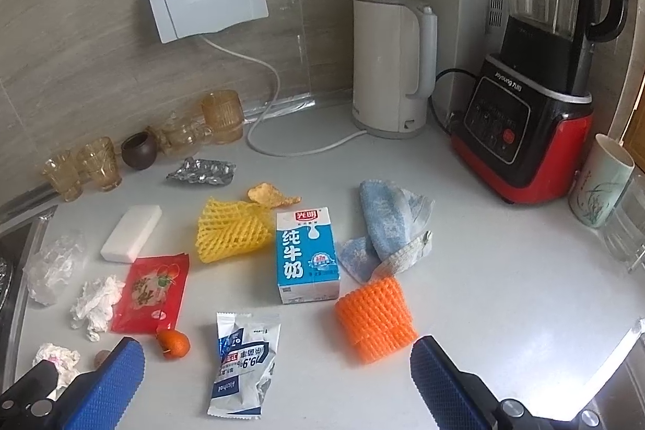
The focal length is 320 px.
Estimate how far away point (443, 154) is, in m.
0.493
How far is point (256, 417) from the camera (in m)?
0.277
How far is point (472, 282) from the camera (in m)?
0.332
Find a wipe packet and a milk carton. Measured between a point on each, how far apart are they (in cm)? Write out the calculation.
Wipe packet: at (246, 335), depth: about 31.5 cm
Milk carton: at (307, 267), depth: about 33.2 cm
Offset in the image plane: about 9.2 cm
Depth offset = 33.2 - 31.5 = 1.7 cm
Straight-line distance = sqrt(offset in the image plane^2 + depth offset^2) = sqrt(9.2^2 + 1.7^2) = 9.4 cm
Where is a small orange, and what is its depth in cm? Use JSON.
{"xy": [174, 343], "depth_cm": 31.4}
